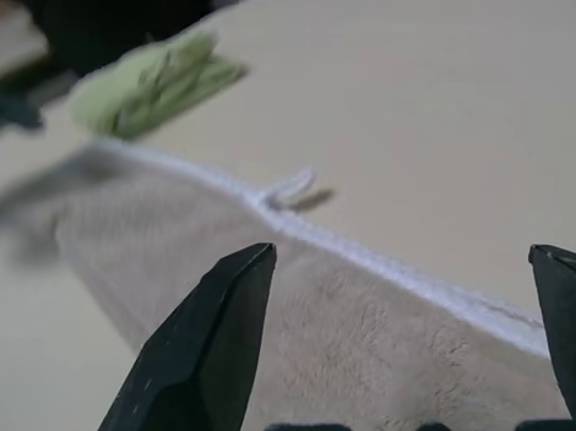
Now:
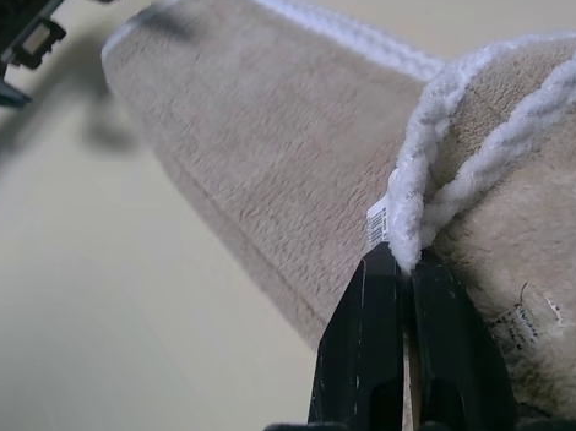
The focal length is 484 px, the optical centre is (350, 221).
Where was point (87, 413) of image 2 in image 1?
out of view
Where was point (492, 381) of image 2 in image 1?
on the gripper
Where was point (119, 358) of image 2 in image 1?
out of view
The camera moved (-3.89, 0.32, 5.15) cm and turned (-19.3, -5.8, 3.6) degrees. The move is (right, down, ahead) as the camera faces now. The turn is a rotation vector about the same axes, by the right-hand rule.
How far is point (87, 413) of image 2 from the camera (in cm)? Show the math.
In image 1: out of view, so can't triangulate
Depth by eye ≈ 20.2 cm
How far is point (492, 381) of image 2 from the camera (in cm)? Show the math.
In image 1: it moves with the camera, so can't triangulate
Depth by eye ≈ 7.8 cm
